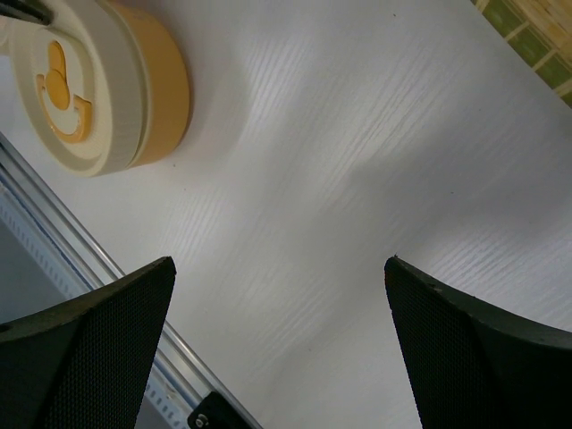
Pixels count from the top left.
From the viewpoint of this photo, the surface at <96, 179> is 348 millimetres away.
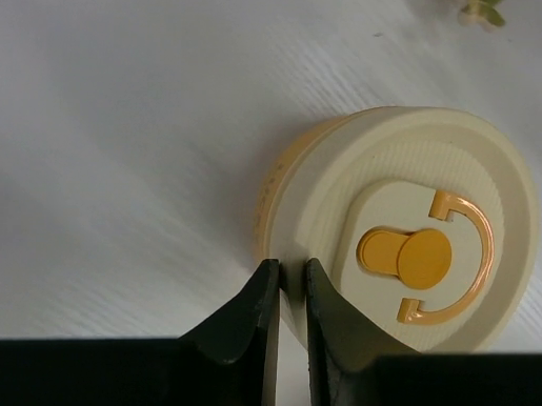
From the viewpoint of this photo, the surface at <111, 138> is 180 millimetres away.
